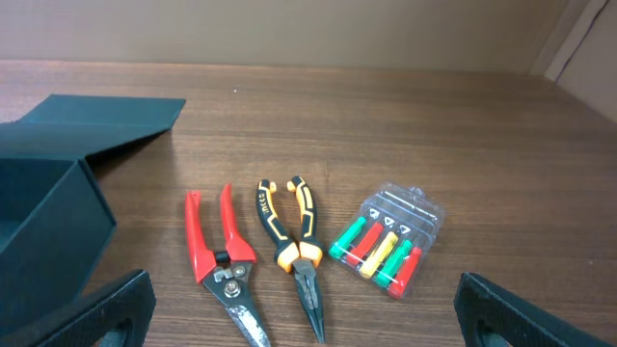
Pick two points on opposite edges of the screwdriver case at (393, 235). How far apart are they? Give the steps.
Actual size ~ 7.2 cm
Endpoints: (358, 212), (425, 256)
Apparent size = sqrt((425 - 358)**2 + (256 - 212)**2) = 80 px
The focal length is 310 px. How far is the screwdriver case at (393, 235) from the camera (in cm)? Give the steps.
Depth = focal length * actual size / apparent size = 310 * 7.2 / 80 = 27.9 cm
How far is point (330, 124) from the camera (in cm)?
44.4
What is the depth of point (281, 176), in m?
0.36
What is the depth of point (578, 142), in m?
0.45
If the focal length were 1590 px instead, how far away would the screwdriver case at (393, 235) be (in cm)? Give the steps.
Depth = focal length * actual size / apparent size = 1590 * 7.2 / 80 = 143.1 cm
